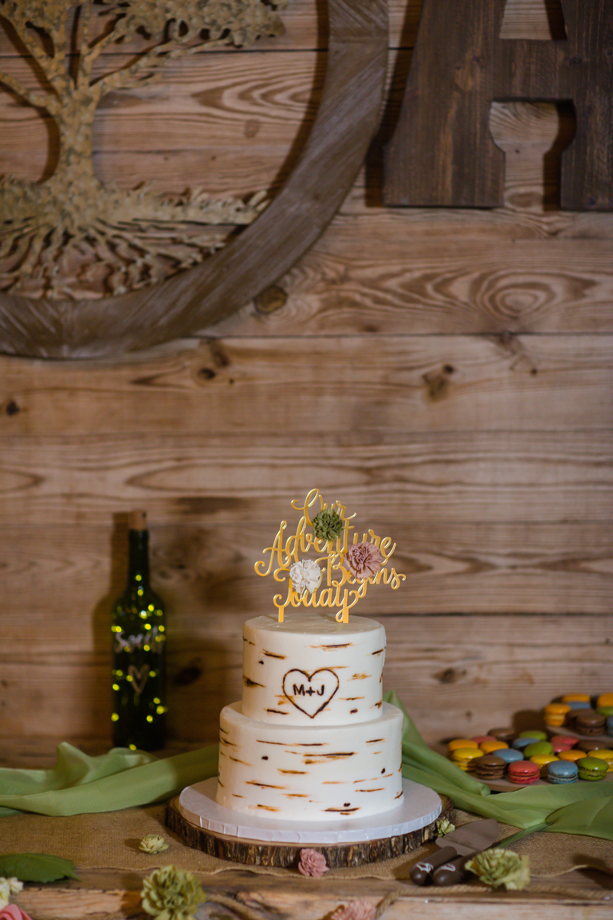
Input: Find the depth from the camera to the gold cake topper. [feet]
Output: 4.8 feet.
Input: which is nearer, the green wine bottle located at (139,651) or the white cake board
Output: The white cake board.
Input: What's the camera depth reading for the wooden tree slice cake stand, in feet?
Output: 4.2 feet.
